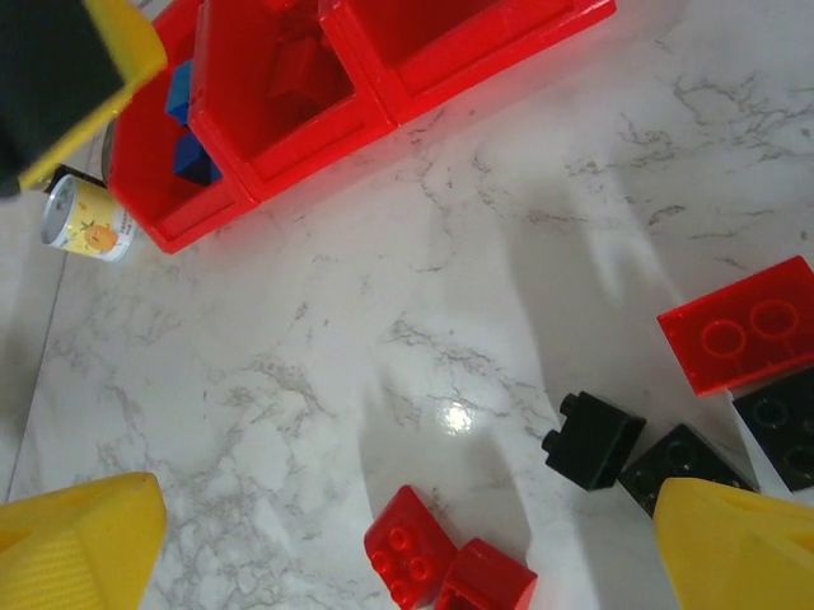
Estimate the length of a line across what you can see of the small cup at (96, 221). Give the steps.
True size ≈ 9.6 cm
Opposite edges: (46, 201), (133, 236)
Apparent size = sqrt((133 - 46)^2 + (236 - 201)^2) = 94 px
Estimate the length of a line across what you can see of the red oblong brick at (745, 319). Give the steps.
True size ≈ 3.3 cm
Opposite edges: (730, 285), (770, 376)
Apparent size = sqrt((770 - 730)^2 + (376 - 285)^2) = 99 px
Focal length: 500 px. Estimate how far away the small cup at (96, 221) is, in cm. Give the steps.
Distance = focal length * true size / apparent size = 500 * 9.6 / 94 = 51.1 cm
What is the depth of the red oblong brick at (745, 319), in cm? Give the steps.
Distance = focal length * true size / apparent size = 500 * 3.3 / 99 = 16.7 cm
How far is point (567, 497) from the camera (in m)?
0.211
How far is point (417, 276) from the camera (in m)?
0.286
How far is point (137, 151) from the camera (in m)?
0.404
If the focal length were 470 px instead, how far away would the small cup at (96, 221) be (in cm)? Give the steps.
Distance = focal length * true size / apparent size = 470 * 9.6 / 94 = 48.0 cm
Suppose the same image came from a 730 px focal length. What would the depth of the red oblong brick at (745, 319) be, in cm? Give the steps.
Distance = focal length * true size / apparent size = 730 * 3.3 / 99 = 24.3 cm
